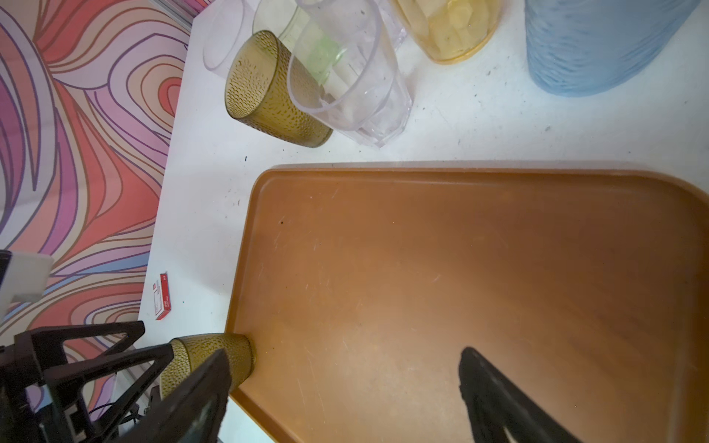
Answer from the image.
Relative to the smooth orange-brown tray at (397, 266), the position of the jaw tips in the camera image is lower.
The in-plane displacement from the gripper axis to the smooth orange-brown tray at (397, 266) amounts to 52 mm right and 43 mm down.
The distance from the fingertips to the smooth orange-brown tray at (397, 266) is 133 mm.
